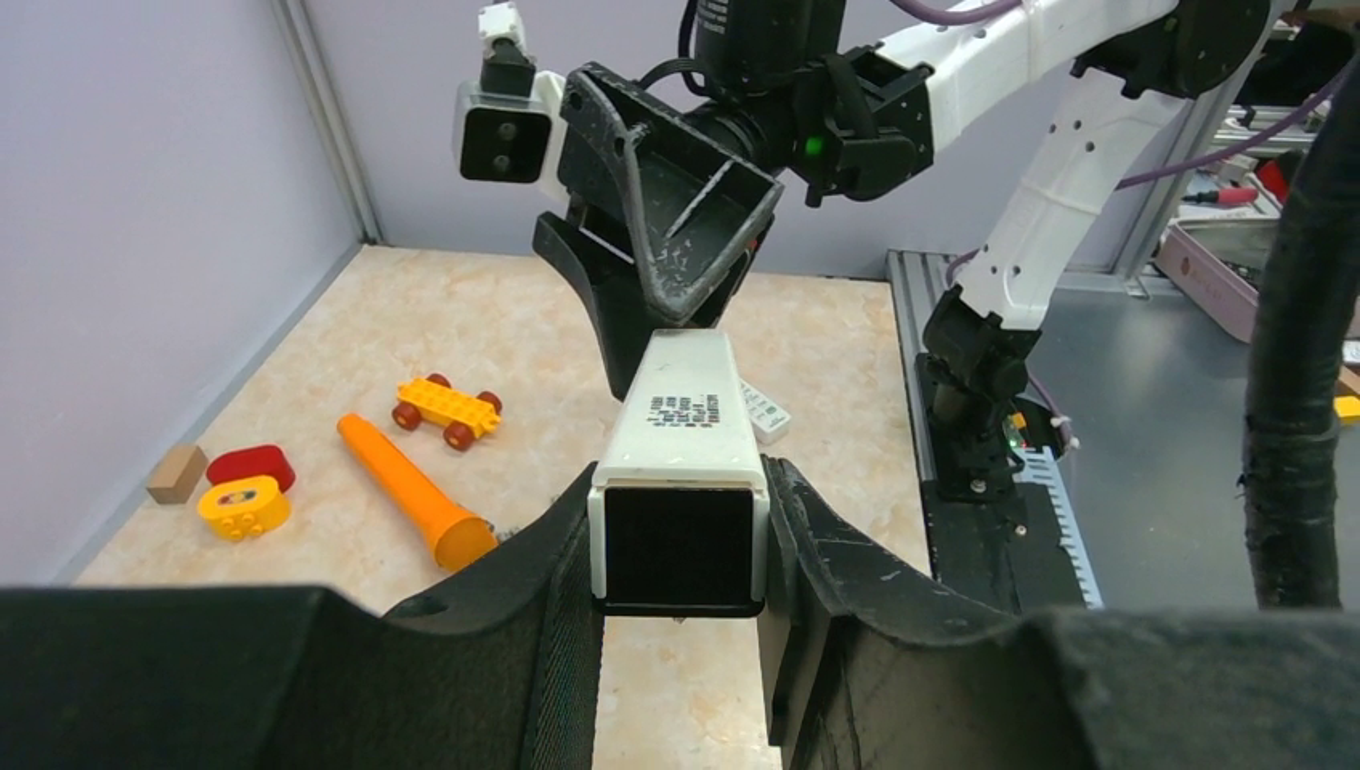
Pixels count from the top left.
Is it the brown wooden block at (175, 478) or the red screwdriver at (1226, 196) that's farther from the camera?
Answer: red screwdriver
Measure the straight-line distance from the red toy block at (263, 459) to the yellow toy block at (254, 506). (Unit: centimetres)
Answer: 5.1
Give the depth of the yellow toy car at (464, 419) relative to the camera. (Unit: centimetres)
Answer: 66.5
